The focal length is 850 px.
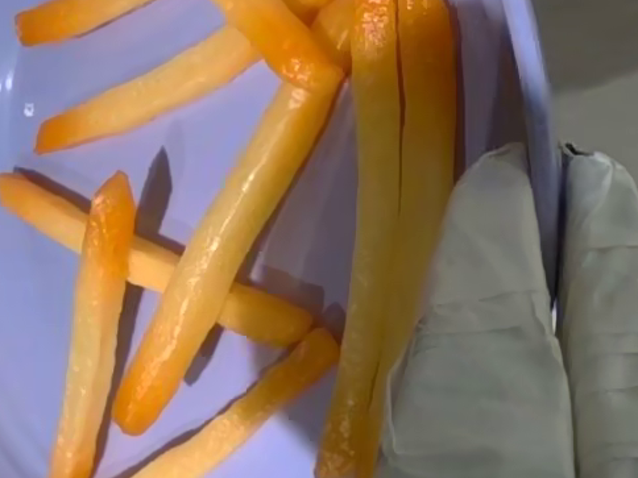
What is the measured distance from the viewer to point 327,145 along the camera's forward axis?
15.7 cm

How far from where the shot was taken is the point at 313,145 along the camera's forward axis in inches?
6.21

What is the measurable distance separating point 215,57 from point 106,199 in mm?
40

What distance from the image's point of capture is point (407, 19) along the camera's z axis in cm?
13.4

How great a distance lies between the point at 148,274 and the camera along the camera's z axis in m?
0.182

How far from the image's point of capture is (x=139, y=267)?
0.599 feet

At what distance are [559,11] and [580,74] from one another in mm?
22

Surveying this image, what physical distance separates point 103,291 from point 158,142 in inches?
1.28

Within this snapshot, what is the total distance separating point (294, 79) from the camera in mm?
149

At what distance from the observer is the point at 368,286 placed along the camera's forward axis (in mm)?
140

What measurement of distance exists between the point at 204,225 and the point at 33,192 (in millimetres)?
55

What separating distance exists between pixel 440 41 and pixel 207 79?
54mm

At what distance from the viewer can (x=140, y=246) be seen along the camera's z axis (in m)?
0.184

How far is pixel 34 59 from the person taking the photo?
202 mm

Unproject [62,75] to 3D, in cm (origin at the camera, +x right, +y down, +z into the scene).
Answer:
(-5.6, -3.6, 19.9)

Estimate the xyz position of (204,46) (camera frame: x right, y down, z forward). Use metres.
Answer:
(-0.021, -0.037, 0.169)

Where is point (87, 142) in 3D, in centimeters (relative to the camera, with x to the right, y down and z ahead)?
(-5.0, -2.1, 19.6)
